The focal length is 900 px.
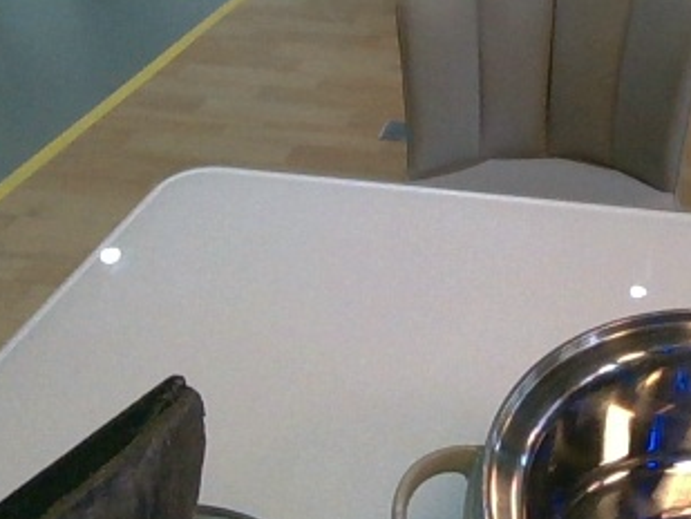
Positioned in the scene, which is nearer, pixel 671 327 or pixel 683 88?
pixel 671 327

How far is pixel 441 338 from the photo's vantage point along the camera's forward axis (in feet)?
2.201

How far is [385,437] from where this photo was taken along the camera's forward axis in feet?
1.926

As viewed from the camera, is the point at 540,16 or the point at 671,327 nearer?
the point at 671,327

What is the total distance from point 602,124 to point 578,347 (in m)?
1.095

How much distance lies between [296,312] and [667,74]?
2.772 ft

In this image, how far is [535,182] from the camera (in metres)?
1.435

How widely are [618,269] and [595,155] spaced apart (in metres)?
0.790

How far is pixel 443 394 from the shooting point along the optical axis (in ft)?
2.023

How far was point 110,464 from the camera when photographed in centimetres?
8.7

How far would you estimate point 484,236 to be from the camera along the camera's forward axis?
786 mm

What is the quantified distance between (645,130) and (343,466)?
0.992 metres

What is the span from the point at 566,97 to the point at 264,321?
35.68 inches

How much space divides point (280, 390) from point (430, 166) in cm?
89.5

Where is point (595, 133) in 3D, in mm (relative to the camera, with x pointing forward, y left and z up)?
(1449, -419, 212)

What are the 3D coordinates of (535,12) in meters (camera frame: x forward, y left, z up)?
(1.378, -0.301, 0.393)

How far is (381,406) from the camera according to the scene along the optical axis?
614mm

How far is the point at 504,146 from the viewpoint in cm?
151.0

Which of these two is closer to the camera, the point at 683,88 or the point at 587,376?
the point at 587,376

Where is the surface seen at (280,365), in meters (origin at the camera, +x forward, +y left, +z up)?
(0.661, 0.044, -0.076)

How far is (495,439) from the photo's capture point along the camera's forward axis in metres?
0.381
